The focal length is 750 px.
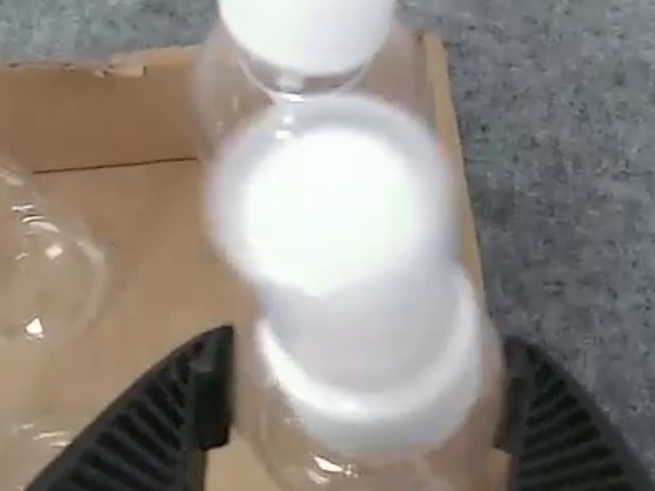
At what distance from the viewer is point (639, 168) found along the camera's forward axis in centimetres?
21.9

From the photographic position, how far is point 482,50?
0.778 ft

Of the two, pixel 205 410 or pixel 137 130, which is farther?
pixel 137 130

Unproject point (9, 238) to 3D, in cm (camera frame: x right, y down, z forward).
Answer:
(-9.6, -0.2, 23.0)

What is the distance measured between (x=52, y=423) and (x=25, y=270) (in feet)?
0.153

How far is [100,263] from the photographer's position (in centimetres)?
23.6

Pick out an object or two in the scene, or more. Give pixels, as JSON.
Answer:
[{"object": "held bottle", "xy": [364, 403]}]

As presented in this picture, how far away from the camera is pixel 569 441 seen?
10.4 centimetres

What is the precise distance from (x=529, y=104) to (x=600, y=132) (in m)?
0.023

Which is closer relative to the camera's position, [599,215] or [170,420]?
[170,420]

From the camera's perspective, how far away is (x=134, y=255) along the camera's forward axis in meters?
0.240

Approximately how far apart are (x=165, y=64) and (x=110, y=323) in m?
0.083

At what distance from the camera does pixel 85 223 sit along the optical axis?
0.792 feet

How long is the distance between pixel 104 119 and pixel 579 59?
0.146m

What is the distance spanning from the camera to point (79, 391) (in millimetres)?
228

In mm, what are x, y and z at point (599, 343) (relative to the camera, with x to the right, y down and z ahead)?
(76, 27, 208)

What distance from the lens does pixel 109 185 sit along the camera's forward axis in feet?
0.809
